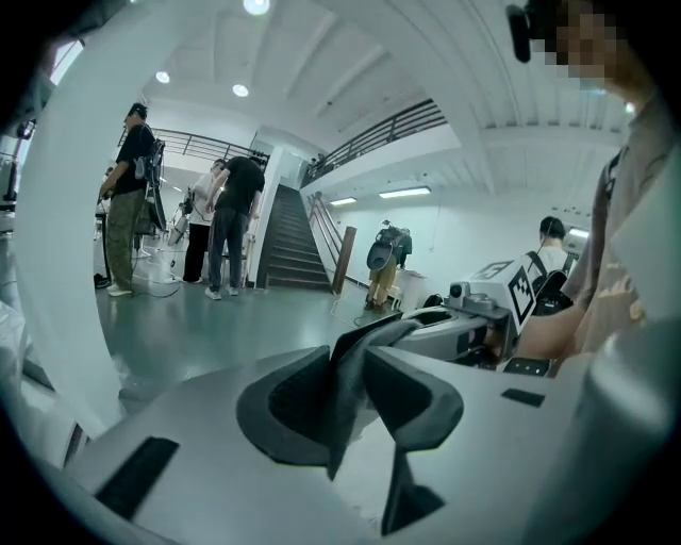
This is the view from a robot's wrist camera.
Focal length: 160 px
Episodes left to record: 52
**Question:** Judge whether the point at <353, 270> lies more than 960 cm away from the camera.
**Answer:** no

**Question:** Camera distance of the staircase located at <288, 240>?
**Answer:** 323 cm

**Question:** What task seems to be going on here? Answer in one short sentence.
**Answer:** Someone seems to be using a gripper to handle a piece of soft grey material.

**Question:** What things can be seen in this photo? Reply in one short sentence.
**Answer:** There are several people, a staircase, railings, ceiling lights, a green floor and a gripper with black jaws.

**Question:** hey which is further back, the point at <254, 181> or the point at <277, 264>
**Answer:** the point at <277, 264>

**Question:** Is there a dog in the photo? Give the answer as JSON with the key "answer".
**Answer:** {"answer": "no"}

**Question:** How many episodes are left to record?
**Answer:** 52 episodes

